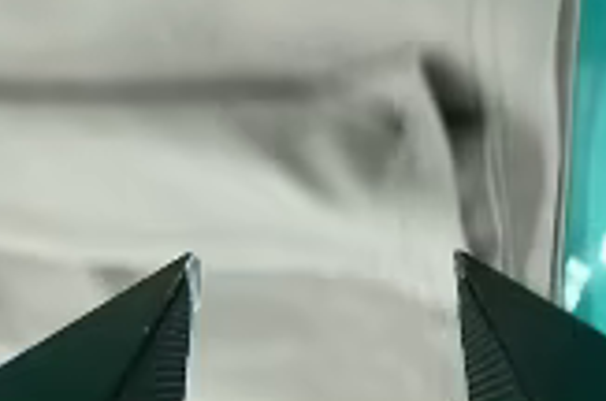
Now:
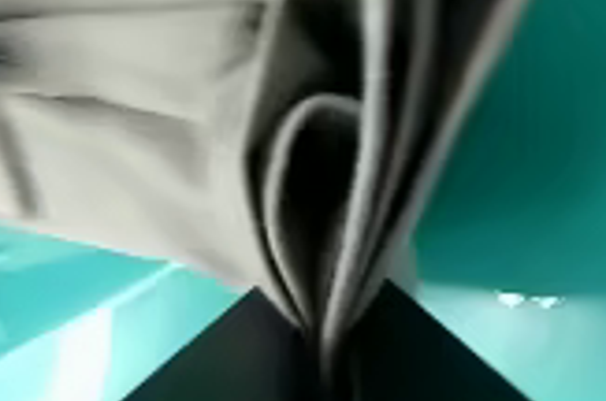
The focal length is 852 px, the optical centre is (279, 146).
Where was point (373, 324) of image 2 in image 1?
on the gripper
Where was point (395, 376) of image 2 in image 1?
on the gripper
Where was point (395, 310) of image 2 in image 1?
on the gripper
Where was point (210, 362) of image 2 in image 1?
on the gripper
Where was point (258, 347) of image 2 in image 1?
on the gripper
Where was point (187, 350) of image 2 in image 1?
on the gripper
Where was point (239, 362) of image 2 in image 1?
on the gripper
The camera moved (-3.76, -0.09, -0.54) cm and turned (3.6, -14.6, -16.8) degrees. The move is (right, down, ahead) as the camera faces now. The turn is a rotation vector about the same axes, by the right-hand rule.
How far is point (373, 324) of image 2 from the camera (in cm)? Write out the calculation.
Same point in image 1: it moves with the camera, so can't triangulate
Depth ≈ 12.9 cm
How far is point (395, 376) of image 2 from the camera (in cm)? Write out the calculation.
Same point in image 1: it moves with the camera, so can't triangulate
Depth ≈ 11.2 cm
